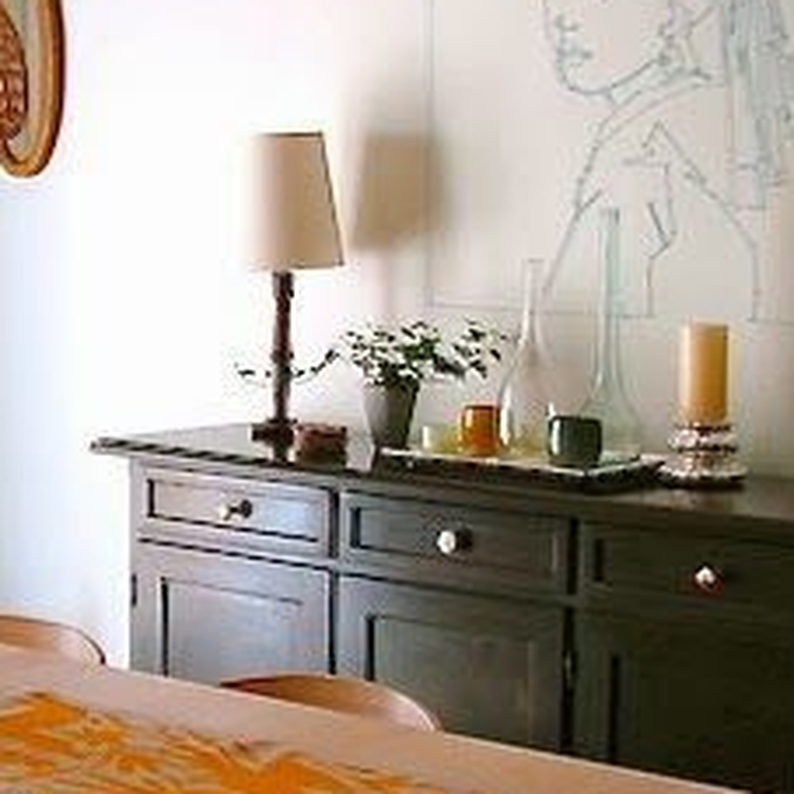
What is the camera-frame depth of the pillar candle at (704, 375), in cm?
432.0
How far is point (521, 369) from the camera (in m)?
4.590
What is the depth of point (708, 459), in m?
4.316
